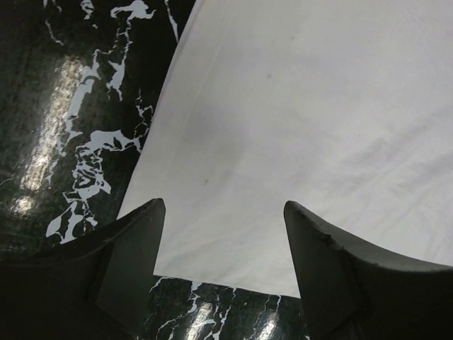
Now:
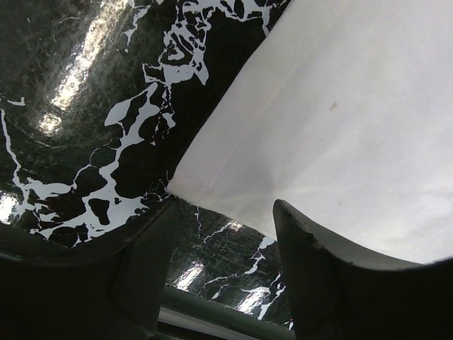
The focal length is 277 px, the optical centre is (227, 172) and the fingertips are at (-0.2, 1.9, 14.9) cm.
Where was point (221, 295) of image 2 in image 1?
[175, 334]
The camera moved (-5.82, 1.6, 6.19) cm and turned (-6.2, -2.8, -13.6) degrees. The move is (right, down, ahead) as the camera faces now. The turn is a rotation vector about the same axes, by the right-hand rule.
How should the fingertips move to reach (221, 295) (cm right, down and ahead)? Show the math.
In image 1: (175, 334)
Lens distortion: small
Corrected for the turn = (175, 334) rotated by (6.2, 2.8, 13.6) degrees = (160, 281)
Disparity in x = 160 - 221 = -61 px
Pixels from centre = 160 - 227 = -67 px
Depth = (focal length · move right - pixels from centre · move ahead) / disparity = (277 · (-5.82) - (-67) · 6.19) / (-61) = (-1612.14 - (-414.73)) / (-61) = -1197.41 / (-61) = 19.6 cm
Right of the camera = (x - centre x) · depth / focal length = (221 - 227) · 19.6 / 277 = -0.4 cm
Down from the camera = (y - centre y) · depth / focal length = (295 - 172) · 19.6 / 277 = 8.7 cm
From the fingertips = (right, down, depth) - fingertips = (-0.4, 8.7, 19.6) - (-0.2, 1.9, 14.9) = (-0.2, 6.8, 4.7) cm
Between the fingers? no
